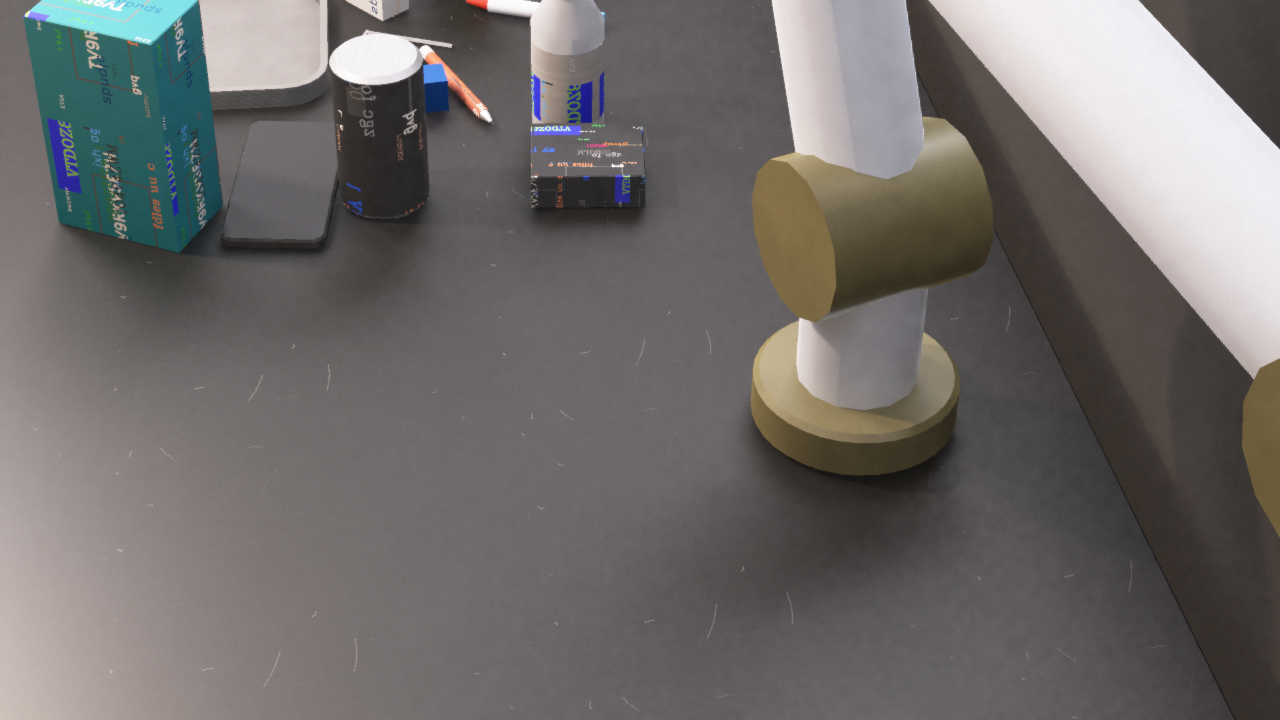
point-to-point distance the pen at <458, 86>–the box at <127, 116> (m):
0.31
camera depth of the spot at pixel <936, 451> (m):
1.49
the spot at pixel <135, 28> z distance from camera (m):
1.57
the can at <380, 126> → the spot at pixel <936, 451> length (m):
0.46
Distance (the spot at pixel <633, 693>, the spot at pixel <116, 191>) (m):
0.57
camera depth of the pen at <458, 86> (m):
1.82
